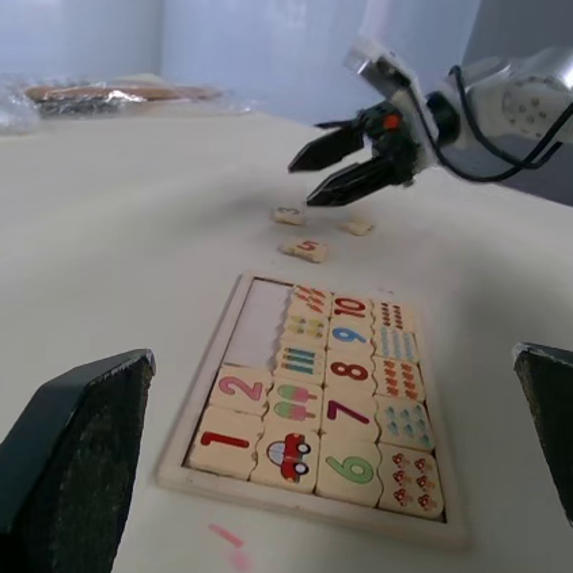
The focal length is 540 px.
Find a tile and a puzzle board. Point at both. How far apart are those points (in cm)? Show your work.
Tile: pixel (226, 439), depth ≈ 23.8 cm
Puzzle board: pixel (310, 417), depth ≈ 26.1 cm
Offset in the image plane ≈ 3.9 cm
Depth offset = 26.1 - 23.8 = 2.3 cm
Straight-line distance = sqrt(offset in the image plane^2 + depth offset^2) = sqrt(3.9^2 + 2.3^2) = 4.5 cm
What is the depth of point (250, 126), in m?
0.782
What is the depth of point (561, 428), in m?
0.087
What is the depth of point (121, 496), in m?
0.083
